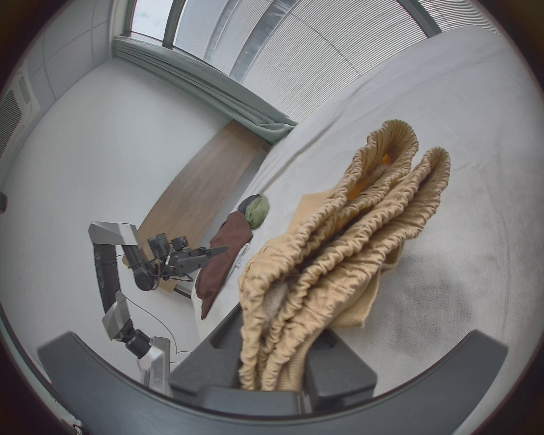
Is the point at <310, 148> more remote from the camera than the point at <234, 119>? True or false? False
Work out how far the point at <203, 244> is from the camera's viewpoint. 92.0 cm
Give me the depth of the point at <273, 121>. 109.9 cm
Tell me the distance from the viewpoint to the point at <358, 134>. 29.4 cm
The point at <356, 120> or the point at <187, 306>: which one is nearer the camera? The point at <356, 120>
